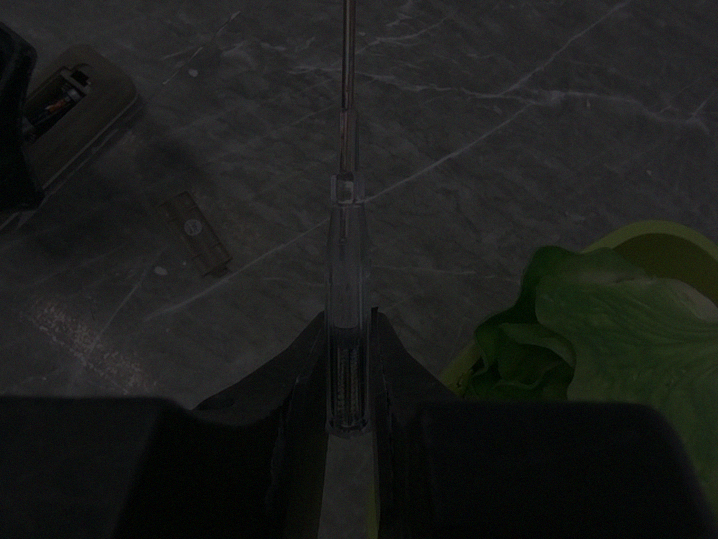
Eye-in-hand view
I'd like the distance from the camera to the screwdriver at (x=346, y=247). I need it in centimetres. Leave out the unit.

12.6

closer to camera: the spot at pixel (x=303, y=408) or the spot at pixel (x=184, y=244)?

spot at pixel (x=303, y=408)

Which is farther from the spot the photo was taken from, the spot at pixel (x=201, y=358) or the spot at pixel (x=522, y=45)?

spot at pixel (x=522, y=45)

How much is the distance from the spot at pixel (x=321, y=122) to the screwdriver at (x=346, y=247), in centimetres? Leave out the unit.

22.0

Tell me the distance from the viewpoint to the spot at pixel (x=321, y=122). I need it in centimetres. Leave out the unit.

32.1

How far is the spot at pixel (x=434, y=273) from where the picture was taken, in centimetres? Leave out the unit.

31.6

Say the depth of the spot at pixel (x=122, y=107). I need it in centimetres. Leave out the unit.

28.7

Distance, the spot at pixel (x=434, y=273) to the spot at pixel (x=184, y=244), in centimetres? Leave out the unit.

17.1

